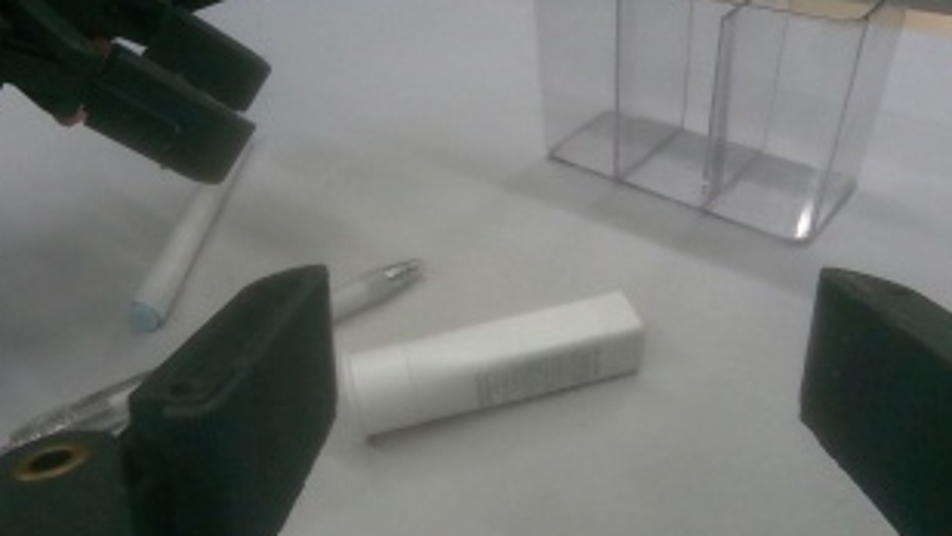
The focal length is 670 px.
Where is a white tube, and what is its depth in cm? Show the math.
Pixel: (519, 358)
Edge pixels: (485, 326), (503, 401)
Apparent size = √((503 - 485)² + (401 - 326)²) = 77 px
Actual size ≈ 2.3 cm
Depth = focal length × actual size / apparent size = 670 × 2.3 / 77 = 20.0 cm
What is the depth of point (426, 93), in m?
0.39
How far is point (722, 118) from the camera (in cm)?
24.5
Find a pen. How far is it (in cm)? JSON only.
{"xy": [97, 414], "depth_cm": 21.4}
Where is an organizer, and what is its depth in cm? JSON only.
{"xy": [719, 7], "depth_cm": 22.2}
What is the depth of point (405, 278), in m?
0.25
